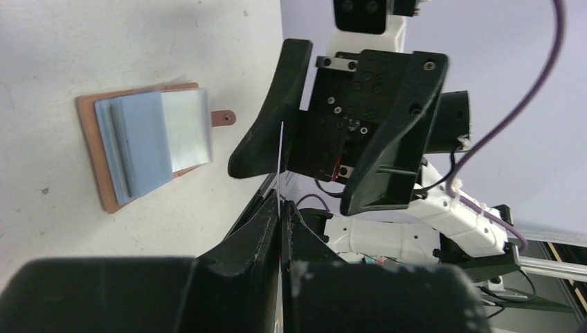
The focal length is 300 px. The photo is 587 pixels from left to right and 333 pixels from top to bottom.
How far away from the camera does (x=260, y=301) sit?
0.246ft

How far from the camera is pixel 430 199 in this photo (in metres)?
0.357

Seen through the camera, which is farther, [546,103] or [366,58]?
[546,103]

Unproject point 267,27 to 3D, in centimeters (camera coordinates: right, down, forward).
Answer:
(-4.8, -28.1, 58.7)

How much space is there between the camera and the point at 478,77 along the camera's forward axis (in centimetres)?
62.9

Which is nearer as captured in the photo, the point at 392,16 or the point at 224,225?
the point at 392,16

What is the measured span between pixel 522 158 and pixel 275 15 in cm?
69.3

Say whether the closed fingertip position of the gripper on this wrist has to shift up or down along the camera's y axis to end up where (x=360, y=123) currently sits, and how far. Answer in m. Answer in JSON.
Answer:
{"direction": "up", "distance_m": 0.052}

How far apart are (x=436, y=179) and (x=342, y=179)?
19.8 cm

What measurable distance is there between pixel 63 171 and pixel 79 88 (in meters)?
0.067

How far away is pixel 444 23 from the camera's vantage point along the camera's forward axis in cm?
59.5

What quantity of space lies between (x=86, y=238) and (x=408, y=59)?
0.294m

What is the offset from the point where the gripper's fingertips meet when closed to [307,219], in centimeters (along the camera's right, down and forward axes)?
(3.5, 7.7, 42.3)

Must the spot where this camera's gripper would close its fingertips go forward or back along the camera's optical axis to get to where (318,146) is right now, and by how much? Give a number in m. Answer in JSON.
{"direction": "forward", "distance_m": 0.083}

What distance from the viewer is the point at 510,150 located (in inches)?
29.27

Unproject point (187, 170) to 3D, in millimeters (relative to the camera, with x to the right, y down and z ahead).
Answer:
(-129, 0, 370)

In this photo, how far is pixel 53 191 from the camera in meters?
0.226

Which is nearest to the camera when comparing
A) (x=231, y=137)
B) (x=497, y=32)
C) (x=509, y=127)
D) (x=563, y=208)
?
(x=231, y=137)

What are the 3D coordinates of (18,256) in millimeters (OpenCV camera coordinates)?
(-191, 60, 207)

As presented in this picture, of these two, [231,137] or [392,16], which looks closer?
[392,16]

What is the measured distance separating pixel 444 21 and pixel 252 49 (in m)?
0.390

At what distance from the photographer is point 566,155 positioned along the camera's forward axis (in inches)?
28.10

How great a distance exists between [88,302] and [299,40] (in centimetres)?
22.7

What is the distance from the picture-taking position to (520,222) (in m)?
0.852

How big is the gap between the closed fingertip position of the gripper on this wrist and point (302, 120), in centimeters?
10.5

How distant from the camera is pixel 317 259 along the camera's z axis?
7.6 cm

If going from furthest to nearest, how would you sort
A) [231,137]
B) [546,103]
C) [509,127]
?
[509,127]
[546,103]
[231,137]
